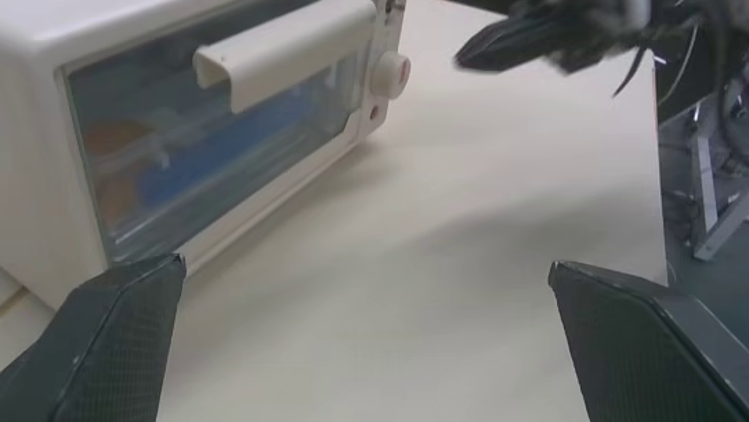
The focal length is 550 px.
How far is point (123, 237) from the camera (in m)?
0.271
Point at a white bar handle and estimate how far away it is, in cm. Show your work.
Position in the image: (268, 58)
Edges: (276, 18), (300, 80)
Size in pixels = sqrt((300 - 276)**2 + (80 - 18)**2) = 66 px
Physical size ~ 3.2 cm
Distance from the camera = focal length * physical size / size in pixels = 550 * 3.2 / 66 = 26.7 cm
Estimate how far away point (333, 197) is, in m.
0.436
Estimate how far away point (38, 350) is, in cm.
6.5
